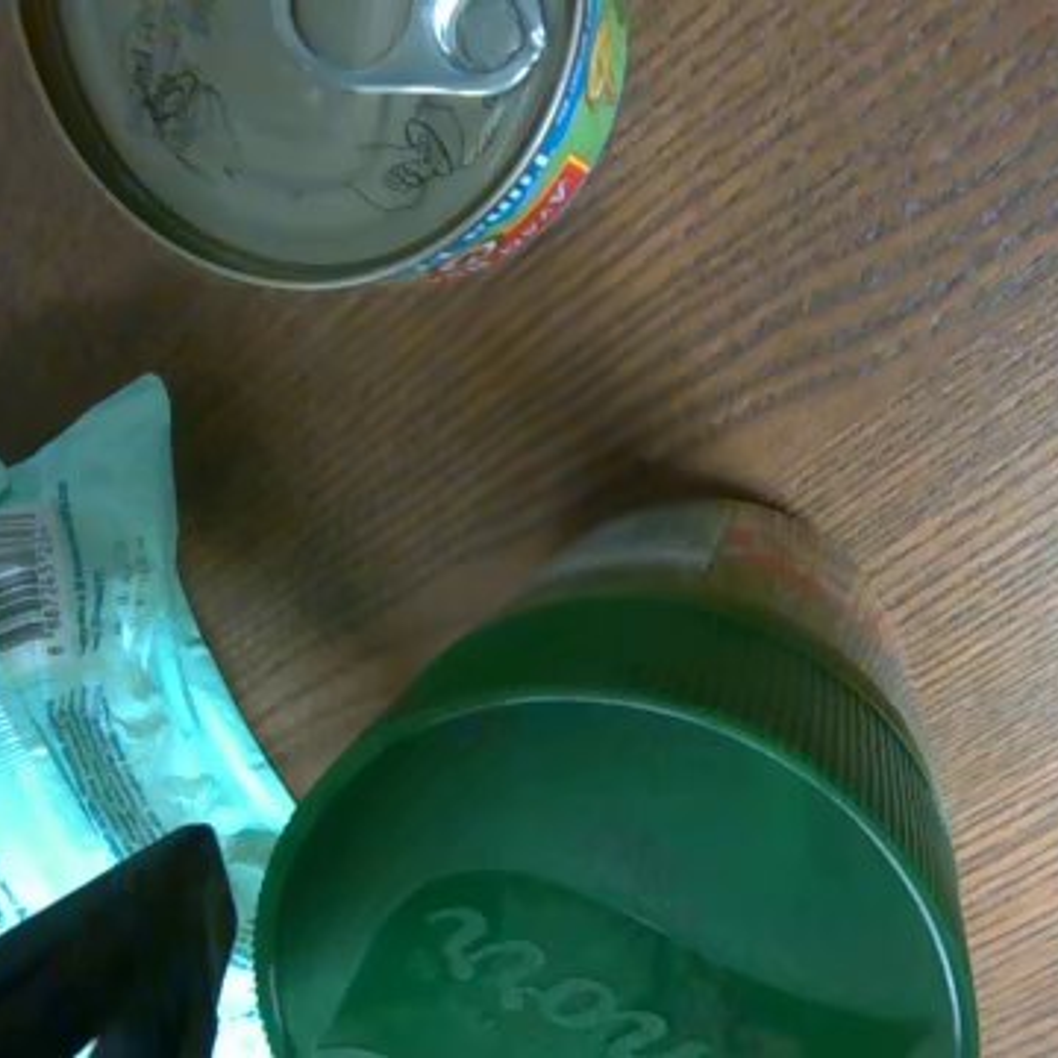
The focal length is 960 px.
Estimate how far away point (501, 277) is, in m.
0.154
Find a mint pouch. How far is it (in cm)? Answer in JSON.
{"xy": [7, 686], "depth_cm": 14.0}
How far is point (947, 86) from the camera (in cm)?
13.8
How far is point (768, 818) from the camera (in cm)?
7.7
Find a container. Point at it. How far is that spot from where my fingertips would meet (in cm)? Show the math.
Where the fingertips would meet: pixel (659, 876), depth ≈ 9.5 cm
Container: pixel (307, 180), depth ≈ 12.5 cm
Ahead = object depth - fingertip depth = 12.5 - 9.5 = 3.0 cm
Right of the fingertips ≈ -4.6 cm
Down from the fingertips ≈ -8.0 cm
Total distance = √(ahead² + right² + down²) = √(3.0² + (-4.6)² + (-8.0)²) = 9.7 cm
